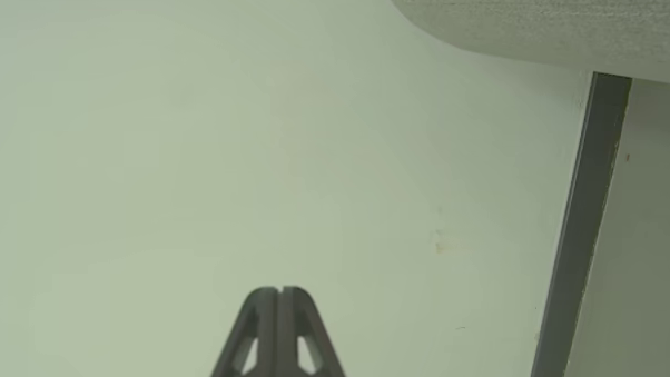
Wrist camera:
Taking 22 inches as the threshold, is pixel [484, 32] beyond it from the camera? no
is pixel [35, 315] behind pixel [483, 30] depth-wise yes
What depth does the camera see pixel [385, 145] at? about 24.3 inches
